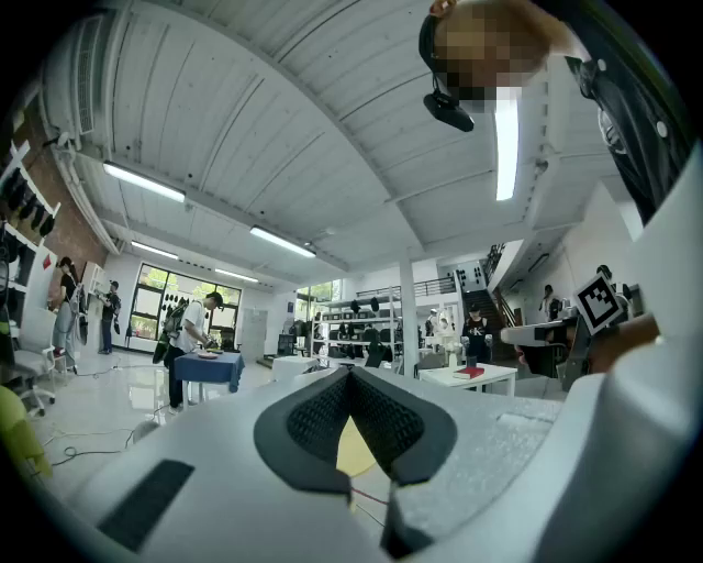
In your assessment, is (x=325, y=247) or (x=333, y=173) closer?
(x=333, y=173)

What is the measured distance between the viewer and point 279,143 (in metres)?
1.320

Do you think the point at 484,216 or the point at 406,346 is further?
the point at 406,346

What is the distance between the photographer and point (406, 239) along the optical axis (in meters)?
3.047

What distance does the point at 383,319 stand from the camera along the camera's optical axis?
9.299 feet

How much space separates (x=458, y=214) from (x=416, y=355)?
2554mm

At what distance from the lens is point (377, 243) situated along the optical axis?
3261 mm

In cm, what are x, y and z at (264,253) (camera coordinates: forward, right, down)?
(361.4, -204.9, -67.5)

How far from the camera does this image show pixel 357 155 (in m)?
1.328

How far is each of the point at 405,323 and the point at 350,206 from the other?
2.306 m

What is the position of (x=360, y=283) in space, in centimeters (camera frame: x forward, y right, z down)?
(903.4, 52.8, 6.0)

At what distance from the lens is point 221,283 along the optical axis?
4.617 m

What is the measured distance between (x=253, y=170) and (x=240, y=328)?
500.1cm

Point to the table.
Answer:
(354,454)

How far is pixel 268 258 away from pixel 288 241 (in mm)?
1722

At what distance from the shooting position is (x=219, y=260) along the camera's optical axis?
3366mm

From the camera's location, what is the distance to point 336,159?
155.3 cm

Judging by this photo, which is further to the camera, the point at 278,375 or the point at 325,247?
the point at 325,247
